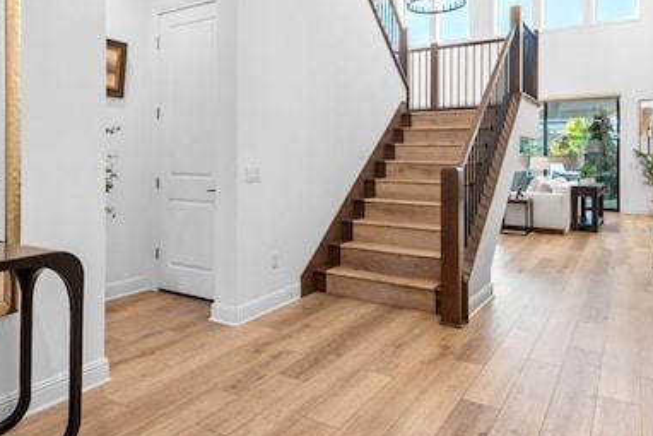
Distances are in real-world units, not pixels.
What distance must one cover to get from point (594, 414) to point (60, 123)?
2.76 meters

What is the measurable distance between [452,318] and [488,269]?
87 centimetres

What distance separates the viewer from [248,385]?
2671mm

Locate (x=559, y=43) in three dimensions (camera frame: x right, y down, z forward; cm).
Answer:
(483, -365, 1058)

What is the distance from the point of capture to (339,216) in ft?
15.7

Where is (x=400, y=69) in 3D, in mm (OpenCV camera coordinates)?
(915, -1863, 6265)

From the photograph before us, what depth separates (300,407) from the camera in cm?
246

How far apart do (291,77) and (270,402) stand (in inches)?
97.3

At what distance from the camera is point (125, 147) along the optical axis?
13.8 feet

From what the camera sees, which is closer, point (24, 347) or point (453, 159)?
point (24, 347)

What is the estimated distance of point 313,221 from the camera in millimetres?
4435

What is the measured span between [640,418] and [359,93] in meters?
3.62

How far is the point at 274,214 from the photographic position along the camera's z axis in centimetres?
391

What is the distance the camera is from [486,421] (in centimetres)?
237

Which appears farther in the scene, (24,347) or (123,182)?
(123,182)

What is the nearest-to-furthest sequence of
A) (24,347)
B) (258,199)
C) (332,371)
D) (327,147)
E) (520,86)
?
(24,347), (332,371), (258,199), (327,147), (520,86)

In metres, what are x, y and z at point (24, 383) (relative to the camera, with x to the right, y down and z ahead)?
(-1.28, 0.70, 2.19)

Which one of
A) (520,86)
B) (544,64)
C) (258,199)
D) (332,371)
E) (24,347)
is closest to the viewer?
(24,347)

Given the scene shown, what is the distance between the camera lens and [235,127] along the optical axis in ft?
11.2

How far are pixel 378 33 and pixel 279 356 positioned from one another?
3.87 meters

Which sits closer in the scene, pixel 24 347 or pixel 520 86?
pixel 24 347

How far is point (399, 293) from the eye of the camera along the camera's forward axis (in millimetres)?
4038

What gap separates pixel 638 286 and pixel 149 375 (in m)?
4.17
